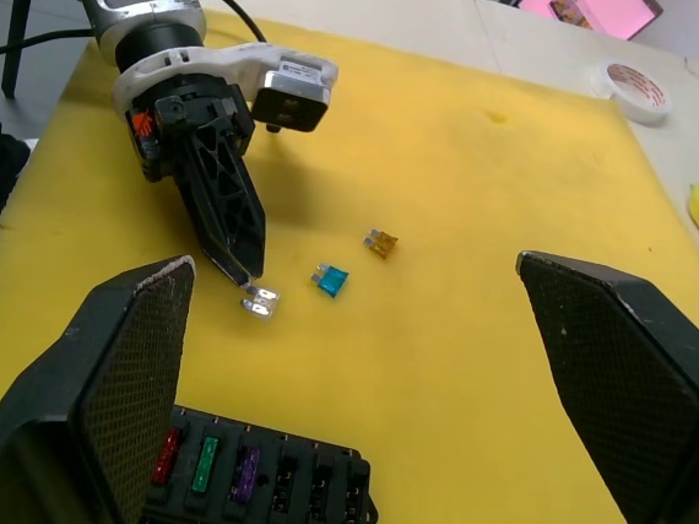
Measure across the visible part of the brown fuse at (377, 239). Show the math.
Physical size ≈ 1.9 cm
Opposite edges: (368, 233), (392, 250)
Size in pixels = √((392 − 368)² + (250 − 233)²) = 29 px
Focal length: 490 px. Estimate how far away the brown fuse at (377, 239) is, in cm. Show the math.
Depth = focal length × physical size ÷ size in pixels = 490 × 1.9 ÷ 29 = 32.1 cm
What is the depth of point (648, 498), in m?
0.066
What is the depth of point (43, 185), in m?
0.267
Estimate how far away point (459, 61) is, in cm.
51.1
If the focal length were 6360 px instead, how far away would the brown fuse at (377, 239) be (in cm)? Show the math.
Depth = focal length × physical size ÷ size in pixels = 6360 × 1.9 ÷ 29 = 416.7 cm
